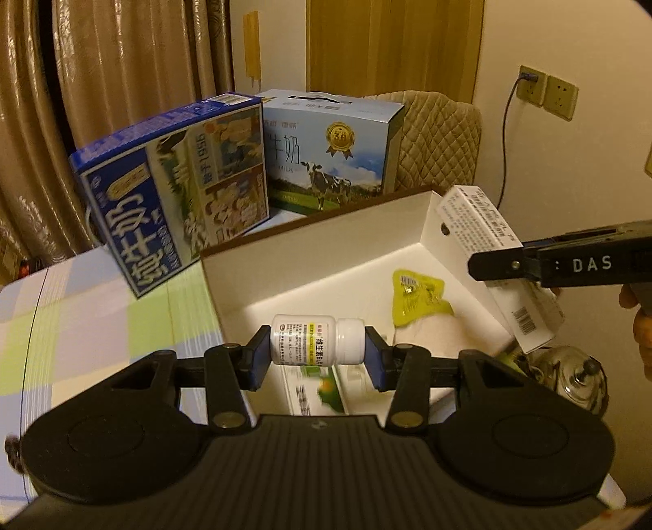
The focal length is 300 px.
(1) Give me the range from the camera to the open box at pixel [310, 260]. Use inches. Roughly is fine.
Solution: 16 in
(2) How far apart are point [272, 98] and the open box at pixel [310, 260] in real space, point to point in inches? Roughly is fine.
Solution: 12 in
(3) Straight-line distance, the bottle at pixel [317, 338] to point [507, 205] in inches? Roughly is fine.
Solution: 32 in
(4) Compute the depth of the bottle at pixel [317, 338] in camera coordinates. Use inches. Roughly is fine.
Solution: 5 in
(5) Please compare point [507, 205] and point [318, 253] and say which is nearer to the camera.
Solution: Point [318, 253]
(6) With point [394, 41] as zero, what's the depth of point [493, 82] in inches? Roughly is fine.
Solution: 4 in
